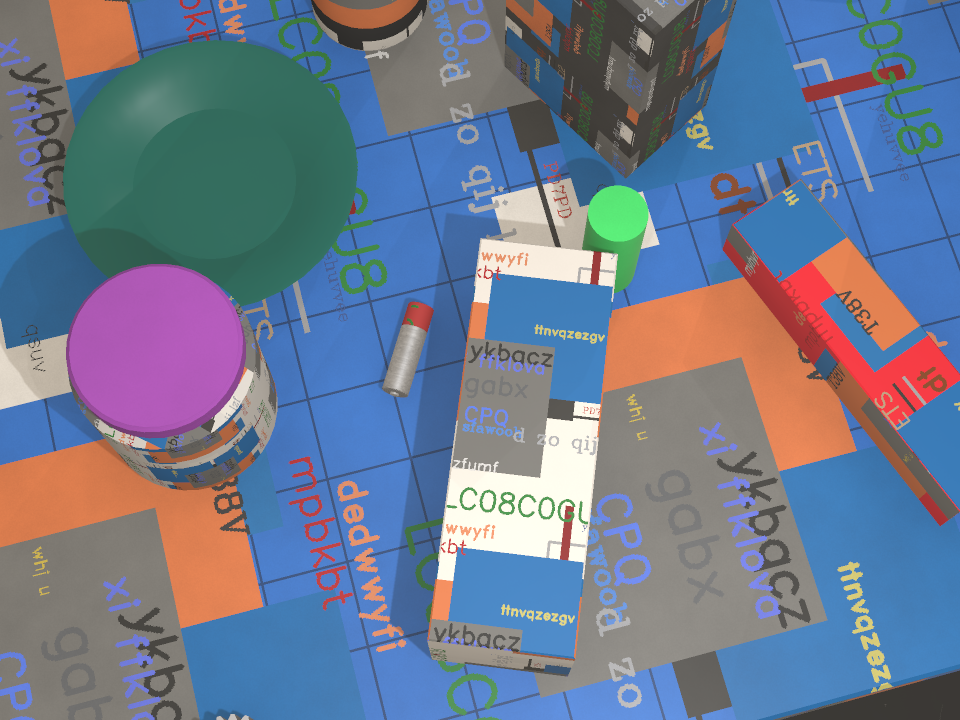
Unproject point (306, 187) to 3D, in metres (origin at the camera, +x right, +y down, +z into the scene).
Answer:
(-0.095, -0.095, 0.898)

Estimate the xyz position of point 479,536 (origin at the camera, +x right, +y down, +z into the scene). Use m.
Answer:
(0.000, 0.083, 0.773)

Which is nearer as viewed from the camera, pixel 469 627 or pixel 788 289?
pixel 469 627

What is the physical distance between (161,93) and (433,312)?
7.77 inches

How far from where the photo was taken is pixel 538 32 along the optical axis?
854 millimetres

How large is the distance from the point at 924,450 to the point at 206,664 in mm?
378

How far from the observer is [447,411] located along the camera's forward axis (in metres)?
0.87

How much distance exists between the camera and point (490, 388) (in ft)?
2.61

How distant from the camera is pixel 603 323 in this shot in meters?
0.80

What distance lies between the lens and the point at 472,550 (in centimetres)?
77.1

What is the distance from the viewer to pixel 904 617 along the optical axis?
2.739ft

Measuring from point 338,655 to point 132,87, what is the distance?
334 mm

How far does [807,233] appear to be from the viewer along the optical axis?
85.7 cm

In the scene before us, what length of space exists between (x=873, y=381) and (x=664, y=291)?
0.407 feet

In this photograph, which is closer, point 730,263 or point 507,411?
point 507,411

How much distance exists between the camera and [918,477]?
2.739 feet

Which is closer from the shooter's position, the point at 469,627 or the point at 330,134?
the point at 469,627

